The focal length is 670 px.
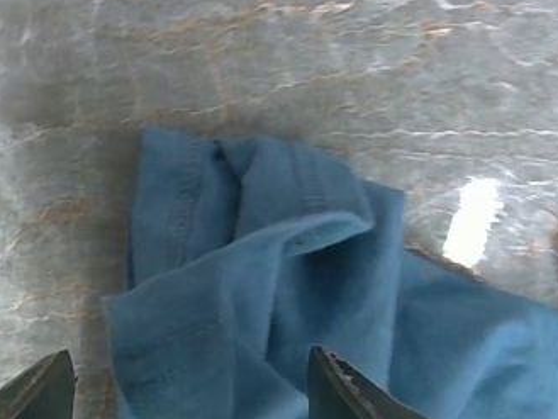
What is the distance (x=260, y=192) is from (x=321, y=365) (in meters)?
0.076

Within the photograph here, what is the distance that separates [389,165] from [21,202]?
124 mm

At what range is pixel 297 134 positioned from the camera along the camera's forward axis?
0.225 meters

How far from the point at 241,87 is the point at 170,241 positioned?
55mm

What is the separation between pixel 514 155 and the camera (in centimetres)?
25.3

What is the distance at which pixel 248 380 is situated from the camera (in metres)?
0.169

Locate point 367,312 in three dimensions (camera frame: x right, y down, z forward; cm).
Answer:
(2.5, 3.1, 19.7)

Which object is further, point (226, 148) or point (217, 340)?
point (226, 148)

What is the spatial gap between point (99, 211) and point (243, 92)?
59 millimetres

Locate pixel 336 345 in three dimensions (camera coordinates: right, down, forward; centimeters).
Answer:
(1.7, 4.0, 19.4)

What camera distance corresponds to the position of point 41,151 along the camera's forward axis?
199 mm

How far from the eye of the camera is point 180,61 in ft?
0.683

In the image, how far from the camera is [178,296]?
172 mm

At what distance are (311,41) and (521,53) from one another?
7.7 centimetres

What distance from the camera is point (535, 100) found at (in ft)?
0.823

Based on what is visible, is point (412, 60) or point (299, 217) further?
point (412, 60)

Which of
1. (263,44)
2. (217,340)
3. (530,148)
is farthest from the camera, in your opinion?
(530,148)

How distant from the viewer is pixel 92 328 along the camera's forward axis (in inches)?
8.47

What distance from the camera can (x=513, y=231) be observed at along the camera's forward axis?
26.0 centimetres

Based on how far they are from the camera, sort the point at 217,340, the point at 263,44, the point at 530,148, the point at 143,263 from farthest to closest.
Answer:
the point at 530,148 → the point at 263,44 → the point at 143,263 → the point at 217,340

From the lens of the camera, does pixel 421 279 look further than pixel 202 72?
Yes

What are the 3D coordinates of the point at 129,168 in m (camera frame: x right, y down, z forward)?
(-0.047, -0.013, 0.209)

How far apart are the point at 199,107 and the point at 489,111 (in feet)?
0.338
